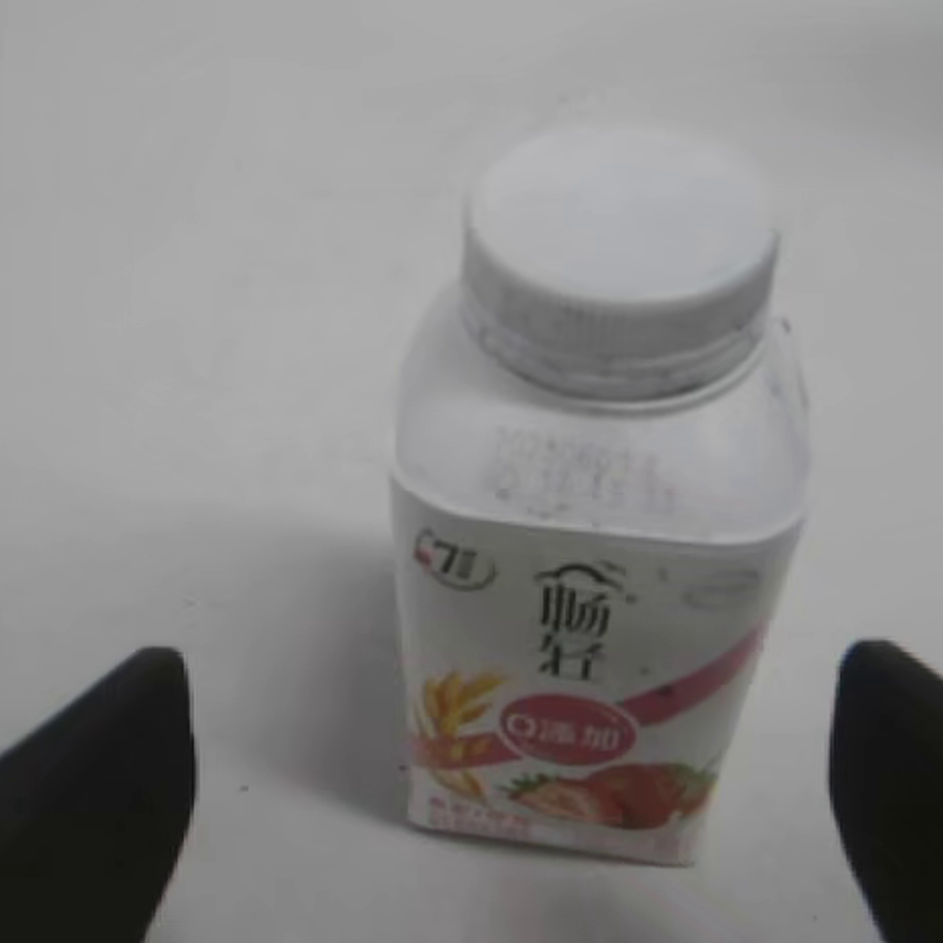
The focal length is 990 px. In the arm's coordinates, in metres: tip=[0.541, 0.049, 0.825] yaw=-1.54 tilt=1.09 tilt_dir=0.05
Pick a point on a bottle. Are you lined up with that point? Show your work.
Bottle: at (596, 620)
Where the gripper would land if it went straight down: (521, 900)
Offset right in the picture: about 0.010 m
Offset up in the picture: about 0.012 m
Picture right, in the arm's axes = (cos(yaw), sin(yaw)) = (cos(-1.54), sin(-1.54)) = (0.031, -1.000)
Picture up, in the arm's axes = (-sin(yaw), cos(yaw)) = (1.000, 0.031)
Move = offset right * picture right + offset up * picture up = 0.010 * (0.031, -1.000) + 0.012 * (1.000, 0.031) = (0.012, -0.010) m
Goal = tip + move = (0.541, 0.049) + (0.012, -0.010) = (0.553, 0.039) m
Length of the move = sqrt(0.012^2 + (-0.010)^2) = 0.016 m
Lined up (within 0.02 m)? 0.016 < 0.02, so yes
